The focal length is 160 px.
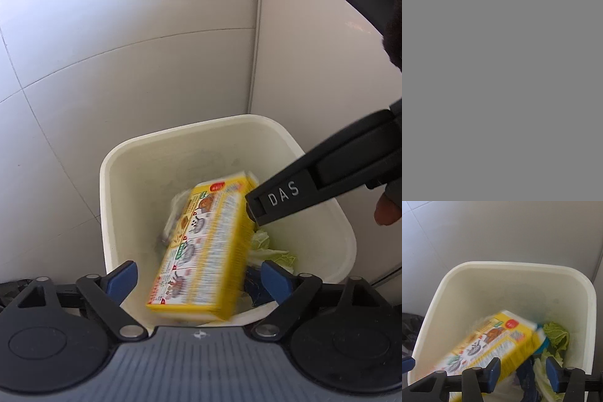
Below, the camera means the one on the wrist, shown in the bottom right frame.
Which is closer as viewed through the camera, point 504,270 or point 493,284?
point 504,270

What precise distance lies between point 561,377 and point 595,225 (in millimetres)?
261

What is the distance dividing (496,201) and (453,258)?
15.1cm

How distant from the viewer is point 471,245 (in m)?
0.30

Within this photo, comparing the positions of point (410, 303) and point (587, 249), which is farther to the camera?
point (410, 303)

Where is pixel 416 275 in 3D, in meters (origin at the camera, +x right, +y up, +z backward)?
(-0.213, 0.069, -0.374)

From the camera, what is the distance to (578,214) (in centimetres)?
22.2

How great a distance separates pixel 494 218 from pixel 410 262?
219 mm

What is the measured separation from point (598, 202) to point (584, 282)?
0.478ft

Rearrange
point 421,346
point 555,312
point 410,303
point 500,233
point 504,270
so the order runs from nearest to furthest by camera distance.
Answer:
point 421,346 → point 504,270 → point 555,312 → point 500,233 → point 410,303

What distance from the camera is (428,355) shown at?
193 millimetres

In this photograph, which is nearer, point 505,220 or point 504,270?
point 504,270

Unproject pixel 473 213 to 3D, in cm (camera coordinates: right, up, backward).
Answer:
(-5.0, 14.3, -24.2)

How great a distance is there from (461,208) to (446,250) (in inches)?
3.85

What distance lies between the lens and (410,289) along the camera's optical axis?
1.397 ft

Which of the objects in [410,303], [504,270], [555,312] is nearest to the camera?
[504,270]

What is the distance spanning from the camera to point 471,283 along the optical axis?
0.821 ft

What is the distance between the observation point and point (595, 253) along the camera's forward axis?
283mm

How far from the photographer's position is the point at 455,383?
7.4 centimetres

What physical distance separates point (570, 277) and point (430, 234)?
0.829ft

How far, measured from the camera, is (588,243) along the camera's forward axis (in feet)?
0.87

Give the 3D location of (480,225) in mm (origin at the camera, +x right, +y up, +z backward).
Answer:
(-40, 129, -262)

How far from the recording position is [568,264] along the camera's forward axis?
320 mm
